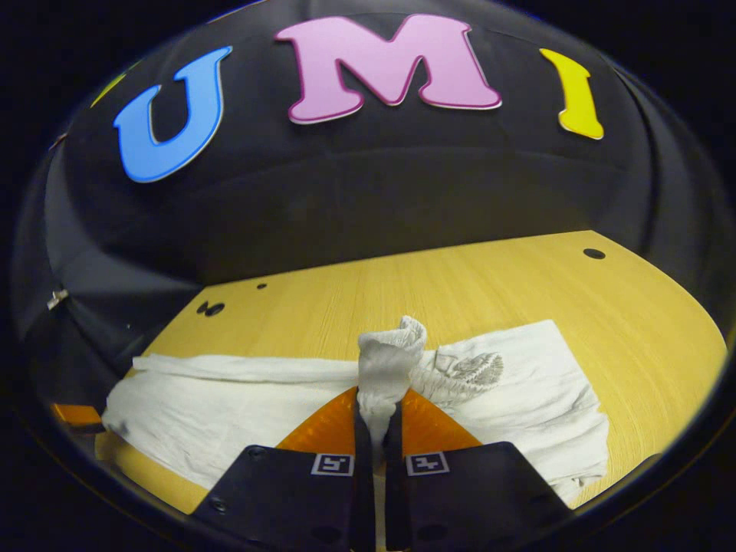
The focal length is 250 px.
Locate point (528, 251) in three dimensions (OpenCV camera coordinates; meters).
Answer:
(0.336, -0.060, 0.434)

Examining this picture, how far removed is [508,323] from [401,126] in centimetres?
41.7

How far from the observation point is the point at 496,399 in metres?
0.145

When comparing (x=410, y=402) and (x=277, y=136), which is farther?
(x=277, y=136)

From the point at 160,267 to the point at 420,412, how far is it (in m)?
0.723

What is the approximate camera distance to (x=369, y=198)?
0.479m

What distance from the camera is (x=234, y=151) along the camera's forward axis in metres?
0.370

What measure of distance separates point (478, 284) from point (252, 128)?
0.510 meters

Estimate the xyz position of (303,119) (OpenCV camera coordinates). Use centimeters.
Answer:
(-11.8, -32.8, 35.4)

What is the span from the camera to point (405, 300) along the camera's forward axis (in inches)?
13.82

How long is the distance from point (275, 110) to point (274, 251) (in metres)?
0.352

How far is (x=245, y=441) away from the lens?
151 mm

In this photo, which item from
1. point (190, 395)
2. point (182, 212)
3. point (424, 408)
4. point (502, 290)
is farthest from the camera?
point (182, 212)

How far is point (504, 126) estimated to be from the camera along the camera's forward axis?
0.370m

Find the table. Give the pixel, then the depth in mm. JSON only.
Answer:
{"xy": [491, 284], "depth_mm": 343}

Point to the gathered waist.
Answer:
(386, 359)

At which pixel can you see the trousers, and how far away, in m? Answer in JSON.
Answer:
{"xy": [221, 405], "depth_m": 0.198}

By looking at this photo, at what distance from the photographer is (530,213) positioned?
0.509 m

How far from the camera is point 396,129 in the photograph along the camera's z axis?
38.3cm

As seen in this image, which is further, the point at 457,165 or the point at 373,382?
the point at 457,165
